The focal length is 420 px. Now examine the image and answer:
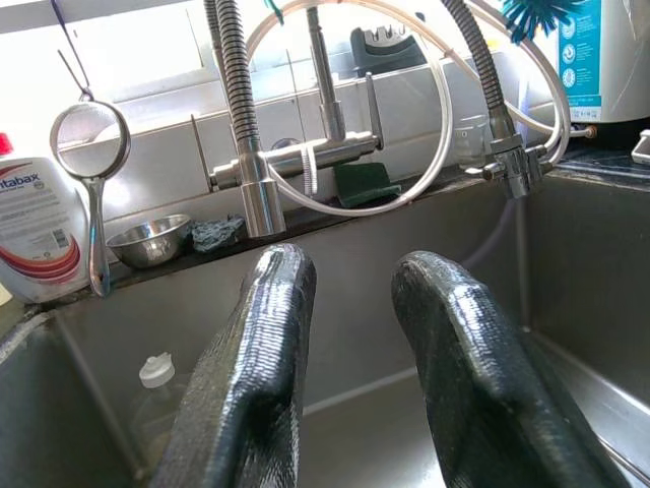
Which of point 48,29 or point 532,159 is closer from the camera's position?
point 532,159

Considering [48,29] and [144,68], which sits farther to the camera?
[144,68]

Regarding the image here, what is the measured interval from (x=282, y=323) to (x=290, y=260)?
21mm

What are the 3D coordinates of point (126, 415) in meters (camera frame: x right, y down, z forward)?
(-0.215, 0.183, 0.435)

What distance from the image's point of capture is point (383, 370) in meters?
0.512

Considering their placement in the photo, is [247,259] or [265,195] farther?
[247,259]

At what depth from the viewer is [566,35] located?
452 millimetres

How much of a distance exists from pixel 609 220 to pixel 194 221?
16.45 inches

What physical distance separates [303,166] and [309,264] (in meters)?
0.345

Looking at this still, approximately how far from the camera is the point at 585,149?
452 mm

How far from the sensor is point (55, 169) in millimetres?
387

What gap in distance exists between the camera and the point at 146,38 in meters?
0.493

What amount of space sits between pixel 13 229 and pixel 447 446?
1.410 ft

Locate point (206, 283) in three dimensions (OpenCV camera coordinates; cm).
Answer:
(-12.4, 4.0, 42.2)

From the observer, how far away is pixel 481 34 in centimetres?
32.2

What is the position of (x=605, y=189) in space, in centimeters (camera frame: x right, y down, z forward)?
(25.8, -5.0, 37.5)

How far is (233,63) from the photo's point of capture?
0.237 m

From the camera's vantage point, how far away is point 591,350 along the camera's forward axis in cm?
44.8

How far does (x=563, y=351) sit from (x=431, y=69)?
1.227 feet

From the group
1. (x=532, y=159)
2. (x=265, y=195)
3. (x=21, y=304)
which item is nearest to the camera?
(x=265, y=195)

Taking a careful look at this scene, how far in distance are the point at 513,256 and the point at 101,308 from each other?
0.473 m

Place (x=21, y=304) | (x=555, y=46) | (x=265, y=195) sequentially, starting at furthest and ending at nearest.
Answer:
1. (x=555, y=46)
2. (x=21, y=304)
3. (x=265, y=195)

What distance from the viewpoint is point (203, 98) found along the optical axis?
20.21 inches
